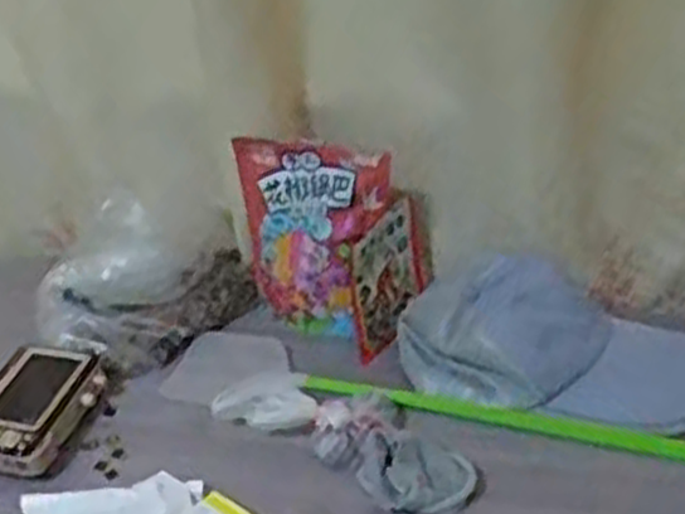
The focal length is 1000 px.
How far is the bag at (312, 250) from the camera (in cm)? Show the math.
Edge pixels: (314, 141), (315, 332)
Physical span ~ 18.7 cm
Apparent span = sqrt((315 - 314)**2 + (332 - 141)**2) = 191 px
Distance = focal length * physical span / apparent span = 1000 * 18.7 / 191 = 97.9 cm
